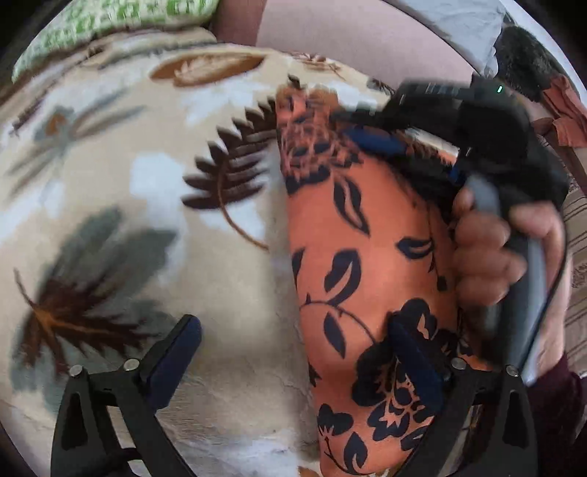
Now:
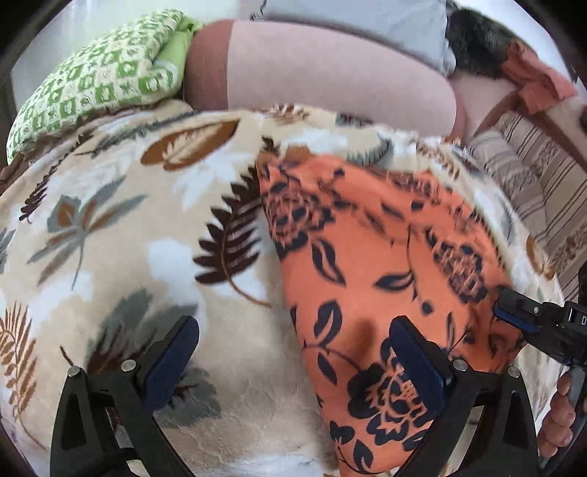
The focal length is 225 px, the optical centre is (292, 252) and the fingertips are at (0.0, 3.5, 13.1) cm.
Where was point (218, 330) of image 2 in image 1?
[199, 266]
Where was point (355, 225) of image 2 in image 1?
[382, 174]
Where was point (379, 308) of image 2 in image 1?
[399, 272]
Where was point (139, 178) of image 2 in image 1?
[144, 91]
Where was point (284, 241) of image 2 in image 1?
[299, 173]
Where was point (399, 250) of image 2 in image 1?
[421, 215]
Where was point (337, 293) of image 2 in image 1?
[359, 242]
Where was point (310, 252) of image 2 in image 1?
[331, 189]
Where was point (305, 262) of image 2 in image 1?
[323, 200]
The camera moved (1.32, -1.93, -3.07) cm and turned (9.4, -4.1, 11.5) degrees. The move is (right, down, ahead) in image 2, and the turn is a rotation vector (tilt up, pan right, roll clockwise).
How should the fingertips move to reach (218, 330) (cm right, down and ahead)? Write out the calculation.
In image 1: (199, 266)
Lens distortion: too large to triangulate
Depth ≈ 15.5 cm
Right of the camera ≈ -5.5 cm
Down from the camera ≈ 5.8 cm
From the fingertips = (right, down, depth) − fingertips = (-5.5, 5.8, 15.5) − (0.0, 3.5, 13.1) = (-5.5, 2.3, 2.4) cm
Between the fingers? no
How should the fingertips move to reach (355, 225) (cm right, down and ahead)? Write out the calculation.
In image 1: (382, 174)
Lens distortion: too large to triangulate
Depth ≈ 16.2 cm
Right of the camera ≈ 4.7 cm
Down from the camera ≈ -2.0 cm
From the fingertips = (right, down, depth) − fingertips = (4.7, -2.0, 16.2) − (0.0, 3.5, 13.1) = (4.7, -5.5, 3.1) cm
Between the fingers? no
